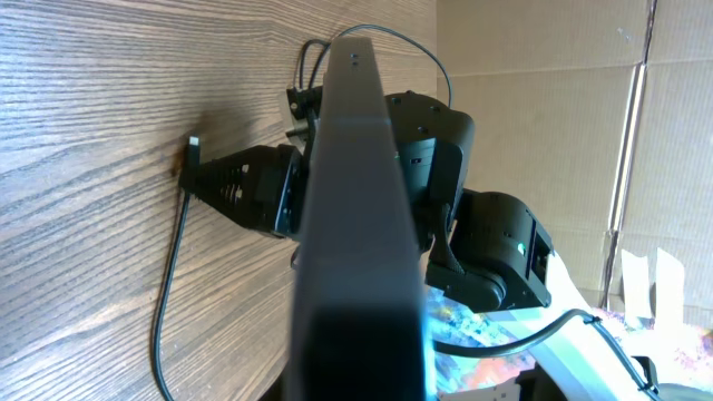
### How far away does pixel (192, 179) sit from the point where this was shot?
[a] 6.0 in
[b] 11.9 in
[b] 11.9 in

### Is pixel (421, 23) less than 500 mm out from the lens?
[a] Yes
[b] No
[b] No

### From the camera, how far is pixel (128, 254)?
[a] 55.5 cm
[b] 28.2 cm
[b] 28.2 cm

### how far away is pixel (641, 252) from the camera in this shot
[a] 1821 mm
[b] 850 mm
[b] 850 mm

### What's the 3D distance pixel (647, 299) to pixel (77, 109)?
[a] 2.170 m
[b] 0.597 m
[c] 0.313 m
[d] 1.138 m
[d] 1.138 m

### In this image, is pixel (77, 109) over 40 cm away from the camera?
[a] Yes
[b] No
[b] No

